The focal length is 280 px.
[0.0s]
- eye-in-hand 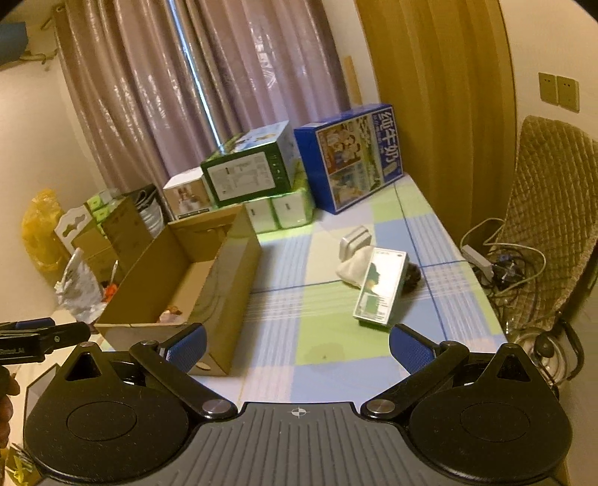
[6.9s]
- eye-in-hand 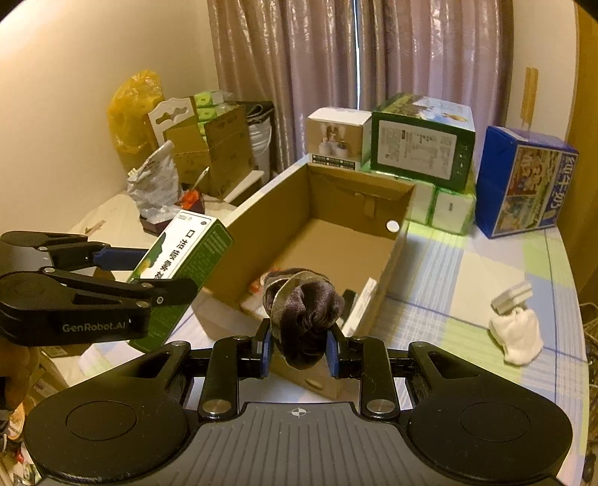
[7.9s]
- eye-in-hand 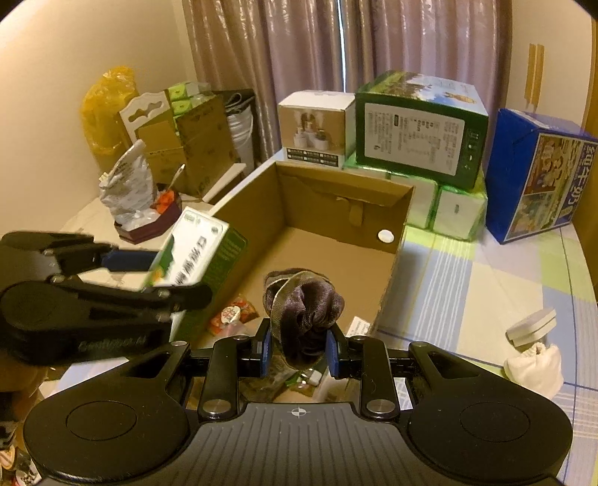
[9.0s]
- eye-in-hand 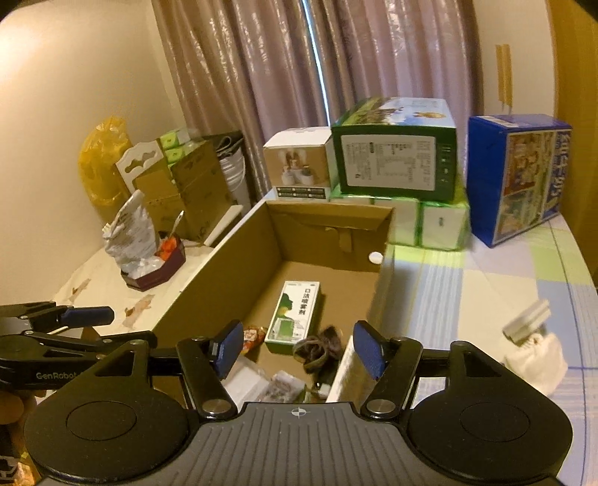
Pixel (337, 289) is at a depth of 444 millimeters.
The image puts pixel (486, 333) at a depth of 317 millimeters.
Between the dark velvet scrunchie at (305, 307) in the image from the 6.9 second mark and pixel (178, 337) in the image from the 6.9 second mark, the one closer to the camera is the dark velvet scrunchie at (305, 307) in the image from the 6.9 second mark.
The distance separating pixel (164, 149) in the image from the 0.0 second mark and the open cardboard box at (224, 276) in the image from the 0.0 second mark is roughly 1544 millimeters.
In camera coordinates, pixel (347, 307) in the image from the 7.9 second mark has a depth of 365 millimeters.
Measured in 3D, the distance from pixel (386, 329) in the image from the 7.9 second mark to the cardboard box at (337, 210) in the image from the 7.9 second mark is 187 millimeters.
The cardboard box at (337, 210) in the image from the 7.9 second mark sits 412 millimeters from the camera.
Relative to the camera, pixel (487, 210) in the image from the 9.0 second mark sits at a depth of 410 millimeters.
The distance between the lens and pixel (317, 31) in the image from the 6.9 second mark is 1176 millimeters.
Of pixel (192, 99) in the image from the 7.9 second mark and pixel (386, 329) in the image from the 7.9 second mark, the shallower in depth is pixel (386, 329) in the image from the 7.9 second mark.
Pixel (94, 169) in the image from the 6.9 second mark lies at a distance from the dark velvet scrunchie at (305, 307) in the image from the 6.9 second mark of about 1713 millimeters.
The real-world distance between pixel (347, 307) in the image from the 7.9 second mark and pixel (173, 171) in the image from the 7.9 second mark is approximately 1047 millimeters.
